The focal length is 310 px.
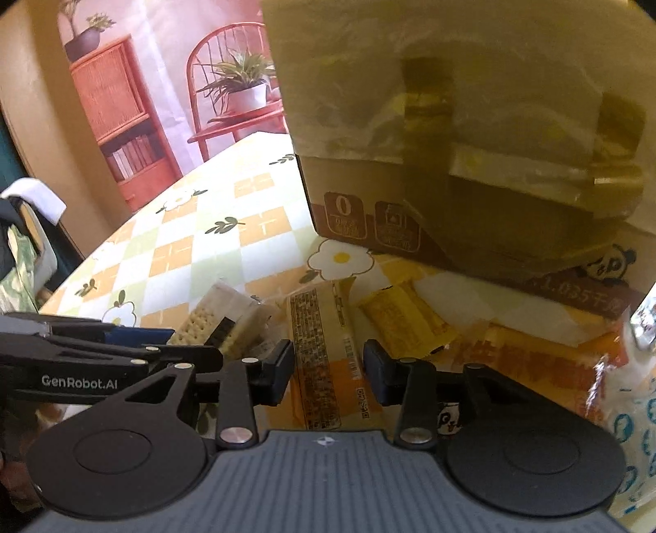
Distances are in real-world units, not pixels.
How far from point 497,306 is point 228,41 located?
1.092 metres

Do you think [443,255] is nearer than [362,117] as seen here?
No

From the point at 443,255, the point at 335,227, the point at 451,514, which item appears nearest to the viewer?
the point at 451,514

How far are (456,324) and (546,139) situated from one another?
5.26 inches

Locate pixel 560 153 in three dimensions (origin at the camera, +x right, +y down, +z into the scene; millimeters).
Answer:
(125, -63, 120)

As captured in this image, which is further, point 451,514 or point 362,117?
point 362,117

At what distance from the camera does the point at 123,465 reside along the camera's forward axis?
0.130ft

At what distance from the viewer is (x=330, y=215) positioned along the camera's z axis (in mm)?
259

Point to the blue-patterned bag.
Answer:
(633, 427)

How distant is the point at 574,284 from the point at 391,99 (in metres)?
0.177

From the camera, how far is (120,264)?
330 millimetres

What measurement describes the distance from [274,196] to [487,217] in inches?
10.45

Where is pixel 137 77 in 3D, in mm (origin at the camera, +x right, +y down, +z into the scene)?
(-588, -603, 672)

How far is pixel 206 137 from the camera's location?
93.7 centimetres

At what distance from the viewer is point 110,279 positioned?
31.0cm

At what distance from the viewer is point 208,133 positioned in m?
0.934

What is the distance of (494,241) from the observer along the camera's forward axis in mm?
179

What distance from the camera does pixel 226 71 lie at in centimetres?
84.4
